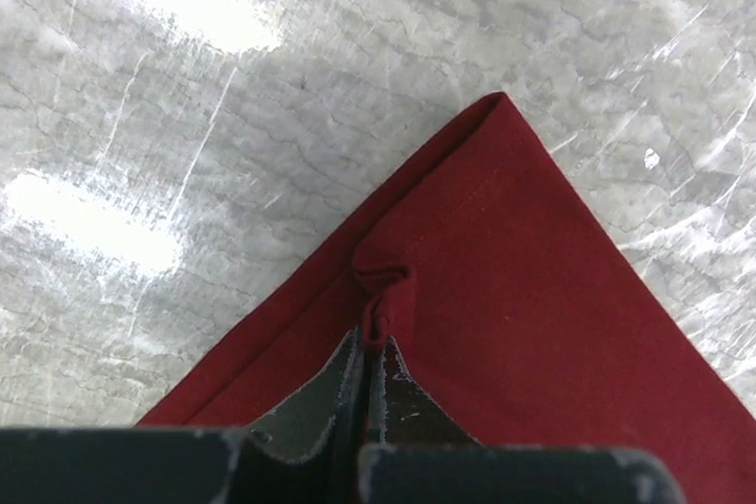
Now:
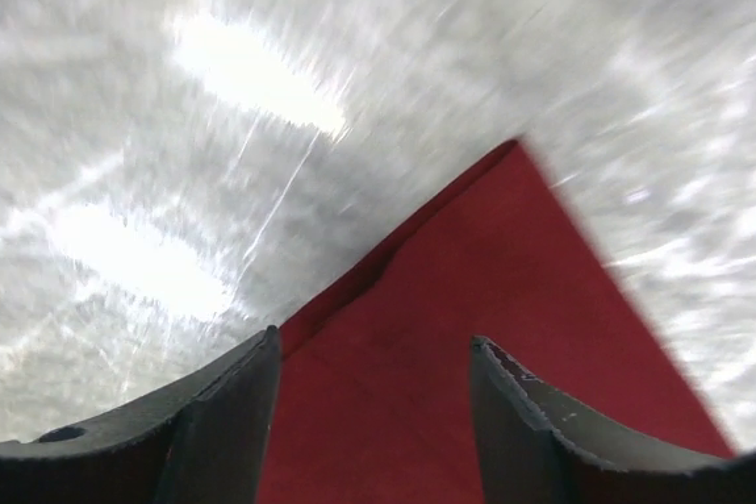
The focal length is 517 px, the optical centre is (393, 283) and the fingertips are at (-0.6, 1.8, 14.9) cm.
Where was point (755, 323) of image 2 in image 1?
out of view
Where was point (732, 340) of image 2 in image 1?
out of view
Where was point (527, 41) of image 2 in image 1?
out of view
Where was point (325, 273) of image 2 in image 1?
[254, 287]
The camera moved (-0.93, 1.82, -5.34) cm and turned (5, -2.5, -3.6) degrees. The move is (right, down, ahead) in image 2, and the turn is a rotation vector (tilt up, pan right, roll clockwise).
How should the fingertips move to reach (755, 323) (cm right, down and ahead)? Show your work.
Match in image 1: out of view, so can't triangulate
Depth: about 27.7 cm
Right of the camera: about 19.7 cm
Down from the camera: about 2.1 cm
Offset = (right, down, depth) - fingertips = (19.7, 2.1, 27.7) - (-0.6, 1.8, 14.9) = (20.3, 0.3, 12.8) cm
Between the fingers? no
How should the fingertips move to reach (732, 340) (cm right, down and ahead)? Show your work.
Match in image 1: out of view, so can't triangulate
Depth: about 27.6 cm
Right of the camera: about 18.4 cm
Down from the camera: about 3.1 cm
Offset = (right, down, depth) - fingertips = (18.4, 3.1, 27.6) - (-0.6, 1.8, 14.9) = (19.0, 1.3, 12.7) cm
Between the fingers? no
